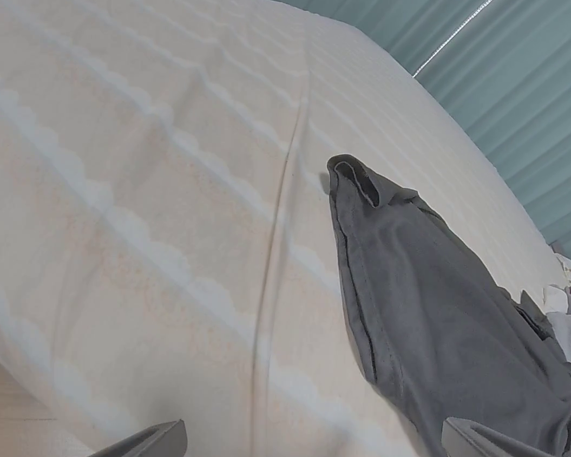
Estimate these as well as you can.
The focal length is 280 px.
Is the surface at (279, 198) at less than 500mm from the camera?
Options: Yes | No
Yes
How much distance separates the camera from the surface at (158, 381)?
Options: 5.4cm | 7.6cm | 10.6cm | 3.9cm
10.6cm
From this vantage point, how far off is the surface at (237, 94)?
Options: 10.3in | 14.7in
10.3in
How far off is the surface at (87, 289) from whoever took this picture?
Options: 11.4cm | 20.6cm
11.4cm
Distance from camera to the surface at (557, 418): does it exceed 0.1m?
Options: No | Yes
Yes
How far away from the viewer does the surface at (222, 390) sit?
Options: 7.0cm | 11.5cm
11.5cm
